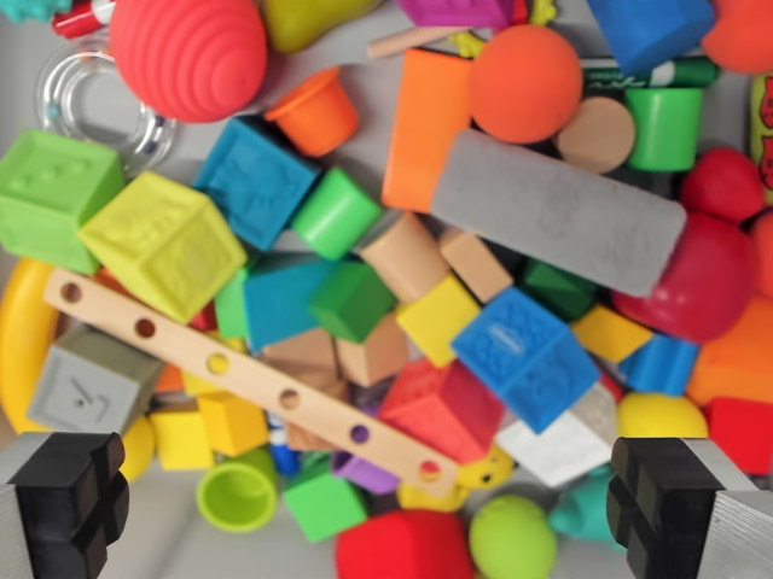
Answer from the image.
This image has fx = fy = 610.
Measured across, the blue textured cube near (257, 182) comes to 5.4 centimetres.
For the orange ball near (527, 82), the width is 5.7 centimetres.
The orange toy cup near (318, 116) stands 2.9 centimetres high.
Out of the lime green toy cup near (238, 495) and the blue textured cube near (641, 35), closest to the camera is the blue textured cube.
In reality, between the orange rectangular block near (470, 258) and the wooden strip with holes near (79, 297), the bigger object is the wooden strip with holes.
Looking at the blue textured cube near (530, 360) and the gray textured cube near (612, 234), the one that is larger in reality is the gray textured cube.
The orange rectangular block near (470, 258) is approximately 2.3 centimetres in width.
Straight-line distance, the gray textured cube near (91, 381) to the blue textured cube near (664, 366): 35.1 centimetres.
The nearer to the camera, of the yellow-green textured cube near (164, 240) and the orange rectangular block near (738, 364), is the yellow-green textured cube.
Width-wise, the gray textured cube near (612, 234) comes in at 5.1 centimetres.
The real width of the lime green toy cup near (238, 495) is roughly 5.7 centimetres.
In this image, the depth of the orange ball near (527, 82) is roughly 31.0 centimetres.
